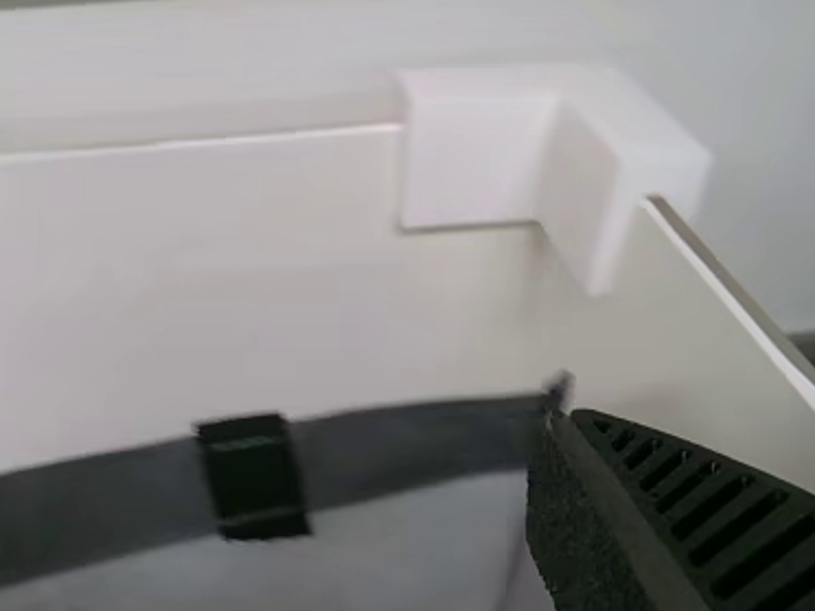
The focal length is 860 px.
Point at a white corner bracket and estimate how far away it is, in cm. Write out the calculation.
Pixel: (561, 147)
Endpoints: (407, 113), (694, 215)
Span in the image = √((694 - 407)² + (215 - 113)²) = 305 px
Physical span ≈ 12.1 cm
Depth = focal length × physical span / span in the image = 860 × 12.1 / 305 = 34.1 cm
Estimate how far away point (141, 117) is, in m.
0.53
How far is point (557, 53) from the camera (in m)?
0.55
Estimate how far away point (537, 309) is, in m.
0.43
